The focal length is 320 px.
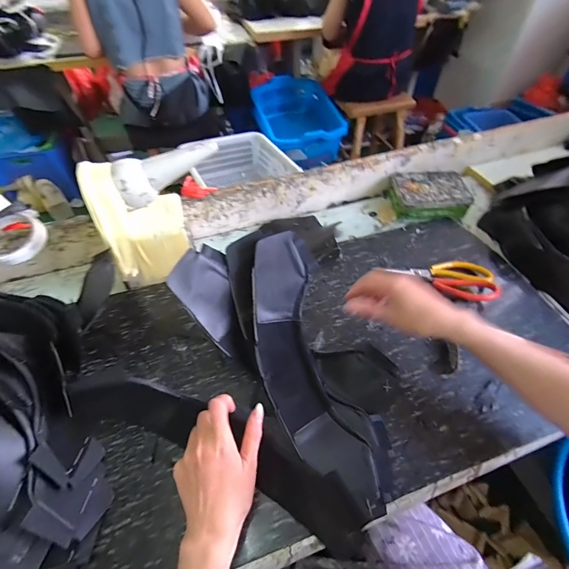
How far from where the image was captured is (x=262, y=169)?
144.0 centimetres

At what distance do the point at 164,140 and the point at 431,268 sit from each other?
142.5 centimetres

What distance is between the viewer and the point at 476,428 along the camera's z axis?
42.0cm

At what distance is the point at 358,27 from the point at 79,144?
6.043 feet

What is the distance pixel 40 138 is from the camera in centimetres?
182.6

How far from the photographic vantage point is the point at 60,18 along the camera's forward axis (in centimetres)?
178.7

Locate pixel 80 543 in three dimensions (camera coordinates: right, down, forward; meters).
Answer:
(-0.215, 0.274, 0.340)

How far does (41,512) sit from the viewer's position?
12.58 inches

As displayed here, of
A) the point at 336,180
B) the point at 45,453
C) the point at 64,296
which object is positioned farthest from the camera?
the point at 336,180

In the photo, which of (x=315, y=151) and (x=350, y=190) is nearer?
(x=350, y=190)

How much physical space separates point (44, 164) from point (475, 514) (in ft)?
8.639

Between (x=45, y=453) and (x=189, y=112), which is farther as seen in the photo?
(x=189, y=112)

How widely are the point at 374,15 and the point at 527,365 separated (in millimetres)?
1829

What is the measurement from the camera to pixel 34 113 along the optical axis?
5.314 ft

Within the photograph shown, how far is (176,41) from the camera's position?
1334 mm

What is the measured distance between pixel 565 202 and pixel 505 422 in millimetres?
433

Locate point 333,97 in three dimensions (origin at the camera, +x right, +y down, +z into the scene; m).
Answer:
(0.283, -1.081, 1.861)

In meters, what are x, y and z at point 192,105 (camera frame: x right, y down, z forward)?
(-0.428, -0.831, 1.493)

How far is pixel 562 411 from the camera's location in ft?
1.116

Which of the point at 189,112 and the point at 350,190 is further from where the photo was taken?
the point at 189,112

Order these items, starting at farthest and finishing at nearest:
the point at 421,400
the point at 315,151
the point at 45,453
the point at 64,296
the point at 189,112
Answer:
the point at 315,151 > the point at 189,112 > the point at 64,296 > the point at 421,400 > the point at 45,453

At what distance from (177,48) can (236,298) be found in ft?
4.636

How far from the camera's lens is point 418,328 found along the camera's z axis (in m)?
0.389
